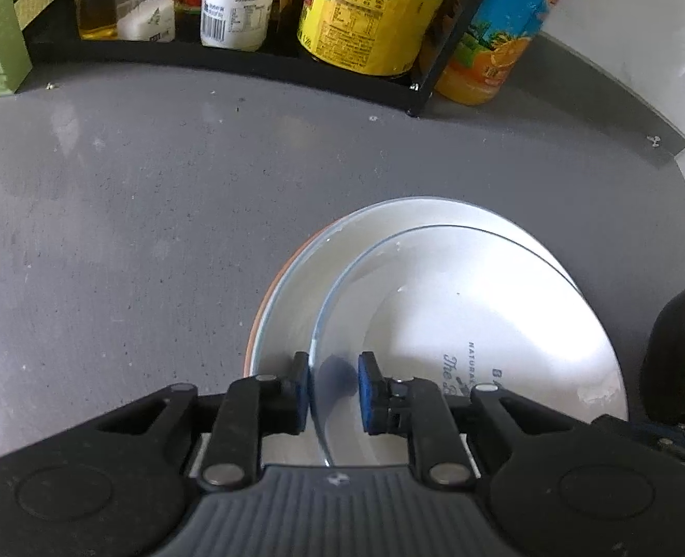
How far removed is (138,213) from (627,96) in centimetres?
64.6

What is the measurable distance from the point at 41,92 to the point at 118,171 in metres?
0.130

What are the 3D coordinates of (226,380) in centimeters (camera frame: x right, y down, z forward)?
(-5.8, 5.1, 18.2)

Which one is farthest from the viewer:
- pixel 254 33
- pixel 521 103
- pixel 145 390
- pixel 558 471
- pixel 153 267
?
pixel 521 103

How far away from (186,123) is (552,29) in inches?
18.32

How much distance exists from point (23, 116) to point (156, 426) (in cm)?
28.8

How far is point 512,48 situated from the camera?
0.253m

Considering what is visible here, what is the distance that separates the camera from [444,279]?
0.196 m

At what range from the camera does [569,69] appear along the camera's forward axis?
0.408 meters

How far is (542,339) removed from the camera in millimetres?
197

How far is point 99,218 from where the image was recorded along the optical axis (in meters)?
0.194

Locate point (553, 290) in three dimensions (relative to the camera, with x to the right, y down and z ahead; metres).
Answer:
(0.119, 0.007, 0.194)

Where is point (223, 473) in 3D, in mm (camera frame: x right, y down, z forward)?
(-21, 35, 60)

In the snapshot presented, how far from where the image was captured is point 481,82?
29.0 centimetres

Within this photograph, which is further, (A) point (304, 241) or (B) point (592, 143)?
(B) point (592, 143)

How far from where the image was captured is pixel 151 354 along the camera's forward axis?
0.579 ft

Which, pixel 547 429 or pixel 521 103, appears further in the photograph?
pixel 521 103

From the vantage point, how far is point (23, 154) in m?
0.191

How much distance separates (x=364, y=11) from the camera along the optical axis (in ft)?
0.687

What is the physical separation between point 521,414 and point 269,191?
0.630 feet

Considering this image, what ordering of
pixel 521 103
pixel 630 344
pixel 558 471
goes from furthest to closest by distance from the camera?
1. pixel 521 103
2. pixel 630 344
3. pixel 558 471

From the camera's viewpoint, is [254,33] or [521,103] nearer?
[254,33]

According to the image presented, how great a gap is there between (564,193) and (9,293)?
444mm
